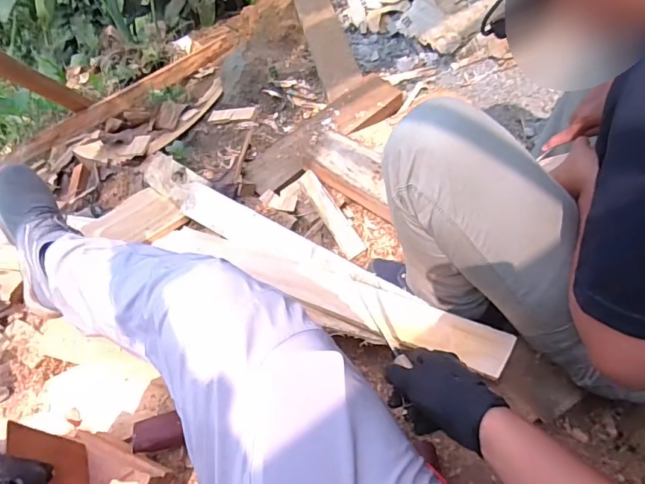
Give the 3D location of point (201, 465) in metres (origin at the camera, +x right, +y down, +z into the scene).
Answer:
(-0.118, 0.218, 0.454)

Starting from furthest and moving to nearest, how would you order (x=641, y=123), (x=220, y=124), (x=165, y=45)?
1. (x=165, y=45)
2. (x=220, y=124)
3. (x=641, y=123)

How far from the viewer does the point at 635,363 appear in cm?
46.1

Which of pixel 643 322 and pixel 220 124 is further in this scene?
pixel 220 124

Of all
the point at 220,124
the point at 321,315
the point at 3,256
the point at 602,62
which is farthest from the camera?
the point at 220,124

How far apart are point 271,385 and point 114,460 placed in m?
0.353

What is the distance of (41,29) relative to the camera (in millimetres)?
2305

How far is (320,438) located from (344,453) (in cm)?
2.4

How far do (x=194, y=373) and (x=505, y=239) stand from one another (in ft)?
1.264

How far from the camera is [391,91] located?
4.054 feet

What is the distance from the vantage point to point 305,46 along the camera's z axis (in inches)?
62.16

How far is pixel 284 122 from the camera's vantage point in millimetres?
1408

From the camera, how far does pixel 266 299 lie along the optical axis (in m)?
0.503

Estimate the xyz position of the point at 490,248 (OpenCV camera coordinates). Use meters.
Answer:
(0.202, 0.007, 0.564)

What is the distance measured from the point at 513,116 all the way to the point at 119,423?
1189 millimetres

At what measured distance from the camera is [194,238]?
1.035 metres

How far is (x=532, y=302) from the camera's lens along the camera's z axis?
1.947 feet

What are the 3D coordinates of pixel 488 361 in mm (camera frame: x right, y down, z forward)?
(230, 166, 653)

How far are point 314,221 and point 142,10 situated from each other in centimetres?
210.6

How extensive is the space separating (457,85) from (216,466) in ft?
3.981

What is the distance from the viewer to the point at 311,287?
824 millimetres

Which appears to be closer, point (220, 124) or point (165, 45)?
point (220, 124)

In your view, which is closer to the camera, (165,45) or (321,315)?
(321,315)
